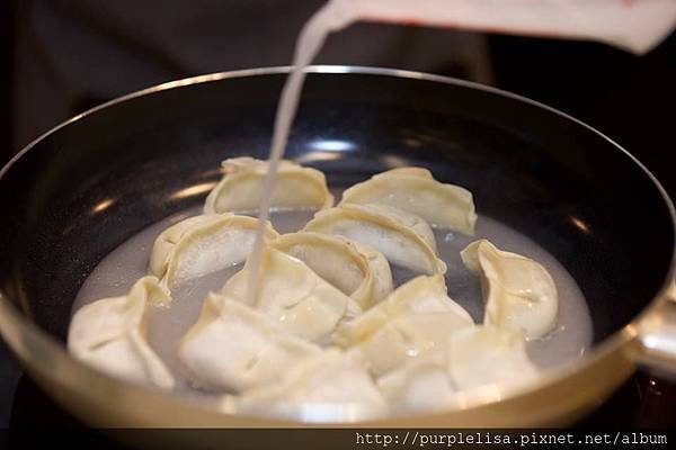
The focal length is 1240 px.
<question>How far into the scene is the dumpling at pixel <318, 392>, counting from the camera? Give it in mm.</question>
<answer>Approximately 622 mm.</answer>
